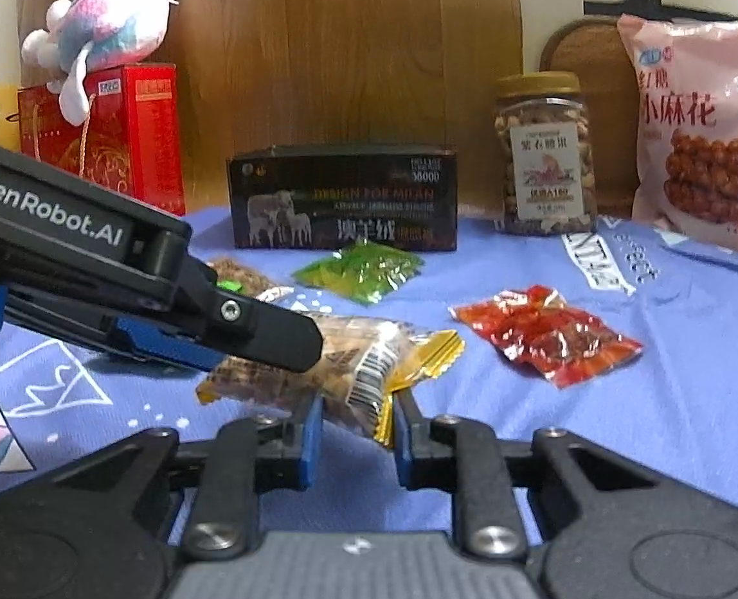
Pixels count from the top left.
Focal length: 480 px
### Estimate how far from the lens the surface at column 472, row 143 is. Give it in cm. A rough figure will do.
44 cm.

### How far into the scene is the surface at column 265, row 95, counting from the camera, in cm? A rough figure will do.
49 cm.

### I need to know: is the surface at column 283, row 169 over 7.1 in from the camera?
Yep.

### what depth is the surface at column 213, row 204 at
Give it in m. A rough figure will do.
0.56 m.

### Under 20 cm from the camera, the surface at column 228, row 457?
Yep.

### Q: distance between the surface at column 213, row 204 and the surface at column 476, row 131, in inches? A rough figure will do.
13 in.

